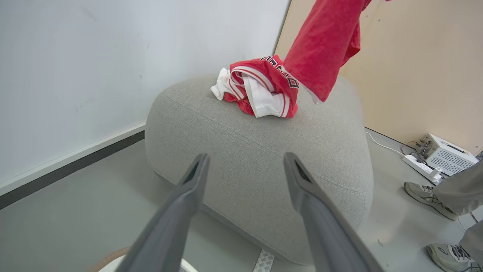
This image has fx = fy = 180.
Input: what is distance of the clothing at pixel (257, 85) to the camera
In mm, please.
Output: 383 millimetres
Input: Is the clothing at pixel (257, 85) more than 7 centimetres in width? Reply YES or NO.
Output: YES
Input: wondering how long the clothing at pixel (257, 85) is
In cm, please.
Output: 19.0 centimetres
